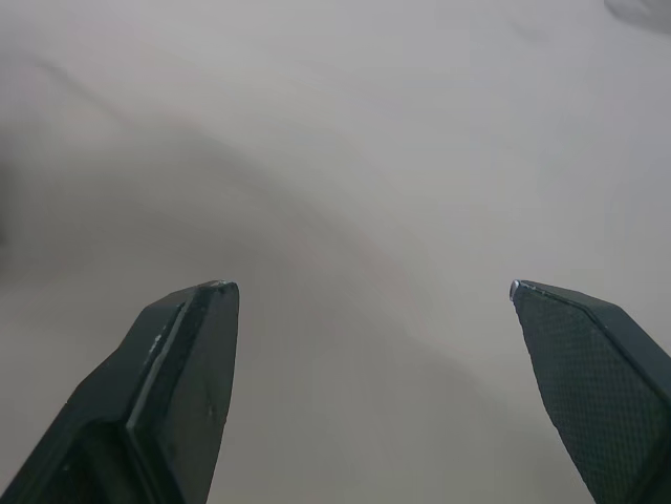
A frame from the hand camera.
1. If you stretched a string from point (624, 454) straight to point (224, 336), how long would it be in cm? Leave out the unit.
7.3
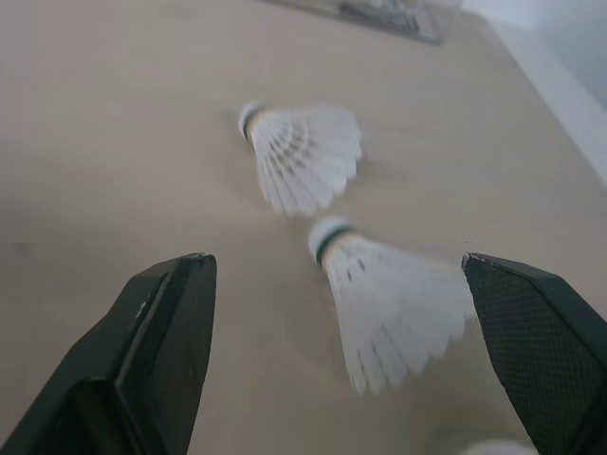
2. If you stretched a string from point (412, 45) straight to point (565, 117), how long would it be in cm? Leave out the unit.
16.1
